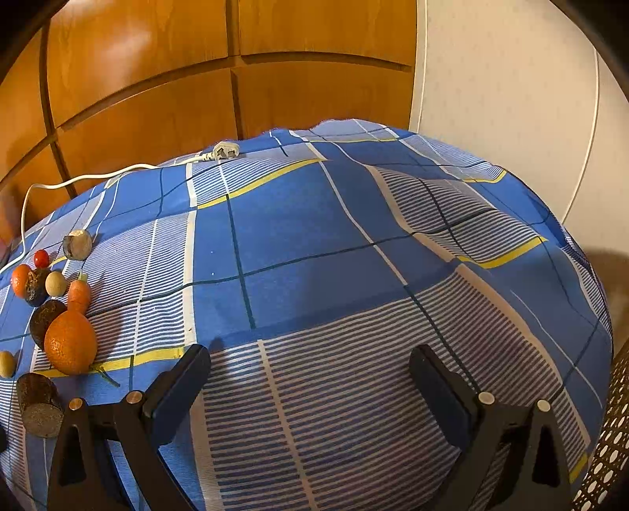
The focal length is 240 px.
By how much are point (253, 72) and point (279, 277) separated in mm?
390

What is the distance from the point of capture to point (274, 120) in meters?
0.382

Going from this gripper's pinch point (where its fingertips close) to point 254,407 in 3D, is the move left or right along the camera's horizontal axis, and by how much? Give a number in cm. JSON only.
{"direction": "left", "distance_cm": 2.6}

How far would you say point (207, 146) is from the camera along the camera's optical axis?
37.1cm

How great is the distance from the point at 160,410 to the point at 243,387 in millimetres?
47

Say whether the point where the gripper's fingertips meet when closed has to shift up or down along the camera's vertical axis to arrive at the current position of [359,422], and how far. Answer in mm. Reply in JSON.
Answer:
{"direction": "down", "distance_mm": 28}

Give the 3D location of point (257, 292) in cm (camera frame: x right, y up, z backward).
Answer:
(-3.1, -1.1, -14.2)

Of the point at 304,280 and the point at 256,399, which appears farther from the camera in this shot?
the point at 304,280

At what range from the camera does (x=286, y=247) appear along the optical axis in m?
0.170

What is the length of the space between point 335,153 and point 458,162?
21.5cm

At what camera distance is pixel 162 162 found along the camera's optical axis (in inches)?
13.85

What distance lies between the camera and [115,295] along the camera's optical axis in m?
0.139

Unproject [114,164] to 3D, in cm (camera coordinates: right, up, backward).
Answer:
(-36.4, 20.5, -30.7)

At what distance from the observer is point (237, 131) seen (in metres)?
0.374

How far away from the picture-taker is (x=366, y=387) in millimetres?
101

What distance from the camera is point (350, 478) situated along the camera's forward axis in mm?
71

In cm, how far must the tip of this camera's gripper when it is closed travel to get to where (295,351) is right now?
1.6

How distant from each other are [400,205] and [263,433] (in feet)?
0.639

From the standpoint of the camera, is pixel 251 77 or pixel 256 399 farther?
pixel 251 77

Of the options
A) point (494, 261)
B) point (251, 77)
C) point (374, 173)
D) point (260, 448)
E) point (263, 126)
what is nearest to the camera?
point (260, 448)

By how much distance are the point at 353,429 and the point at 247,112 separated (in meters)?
0.463

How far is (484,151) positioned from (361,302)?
0.448 metres

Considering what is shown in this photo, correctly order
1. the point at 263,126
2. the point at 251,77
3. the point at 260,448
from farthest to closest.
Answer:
the point at 263,126 → the point at 251,77 → the point at 260,448

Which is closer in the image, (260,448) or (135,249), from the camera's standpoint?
(260,448)

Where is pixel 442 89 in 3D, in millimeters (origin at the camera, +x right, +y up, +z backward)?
(286, 397, -346)

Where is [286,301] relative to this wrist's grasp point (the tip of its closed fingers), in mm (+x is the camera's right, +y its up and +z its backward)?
(-14, 21, -8)

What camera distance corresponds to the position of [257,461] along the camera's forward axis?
0.076 meters
